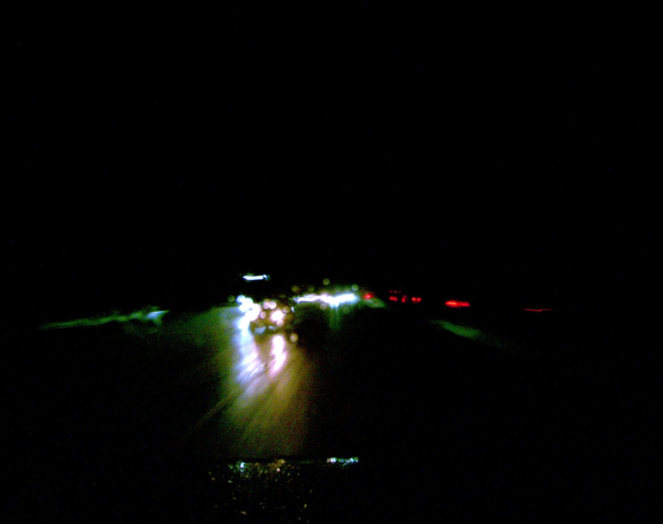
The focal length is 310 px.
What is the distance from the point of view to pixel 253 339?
12.2 metres

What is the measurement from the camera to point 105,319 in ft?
55.5

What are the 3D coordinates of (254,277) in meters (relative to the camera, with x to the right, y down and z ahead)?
(-6.70, 1.39, 27.54)

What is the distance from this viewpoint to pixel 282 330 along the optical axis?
14339mm

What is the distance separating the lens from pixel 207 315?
96.1 ft

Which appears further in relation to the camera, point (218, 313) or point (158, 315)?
point (218, 313)

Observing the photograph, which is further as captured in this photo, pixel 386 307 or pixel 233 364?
pixel 386 307

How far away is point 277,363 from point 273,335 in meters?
6.28

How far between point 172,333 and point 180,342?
3.46m

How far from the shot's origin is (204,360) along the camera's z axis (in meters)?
8.46

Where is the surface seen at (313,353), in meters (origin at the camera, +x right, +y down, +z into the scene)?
(-0.53, 2.57, 8.63)

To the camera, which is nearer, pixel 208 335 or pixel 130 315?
pixel 208 335

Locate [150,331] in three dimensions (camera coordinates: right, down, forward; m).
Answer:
(-9.49, 3.67, 16.56)

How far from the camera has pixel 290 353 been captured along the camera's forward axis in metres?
8.88

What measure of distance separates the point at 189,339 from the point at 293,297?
989 inches

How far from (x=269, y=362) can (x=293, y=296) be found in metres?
30.7

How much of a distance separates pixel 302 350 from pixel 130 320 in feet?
47.0

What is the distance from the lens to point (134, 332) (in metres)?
16.4

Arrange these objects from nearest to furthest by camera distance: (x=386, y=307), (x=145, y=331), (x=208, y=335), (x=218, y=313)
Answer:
(x=208, y=335) → (x=145, y=331) → (x=386, y=307) → (x=218, y=313)

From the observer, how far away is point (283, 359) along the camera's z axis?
8.16 metres

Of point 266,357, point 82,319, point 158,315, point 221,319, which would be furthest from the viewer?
point 221,319

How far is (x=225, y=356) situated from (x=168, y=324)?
48.2ft

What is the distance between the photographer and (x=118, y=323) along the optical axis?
1767cm
